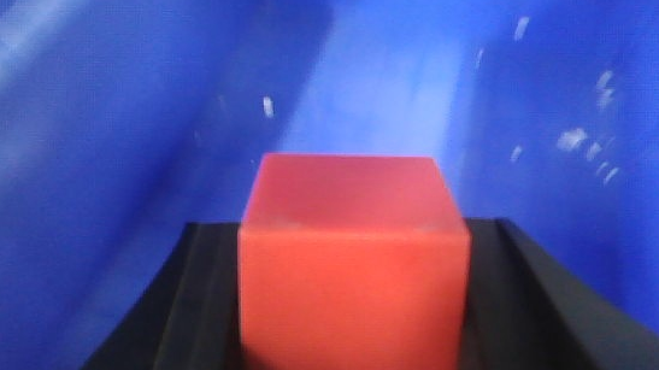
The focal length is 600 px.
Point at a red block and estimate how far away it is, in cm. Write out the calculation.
Position in the image: (354, 244)
Edge pixels: (240, 282), (465, 282)
Apparent size = 465 - 240 = 225 px
Real size ≈ 3.4 cm
Distance = focal length · real size / apparent size = 600 · 3.4 / 225 = 9.1 cm
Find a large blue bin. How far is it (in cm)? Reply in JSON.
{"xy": [213, 0], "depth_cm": 43.5}
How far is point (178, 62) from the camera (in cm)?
39.9
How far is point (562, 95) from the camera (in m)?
0.474
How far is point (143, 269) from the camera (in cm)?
36.7
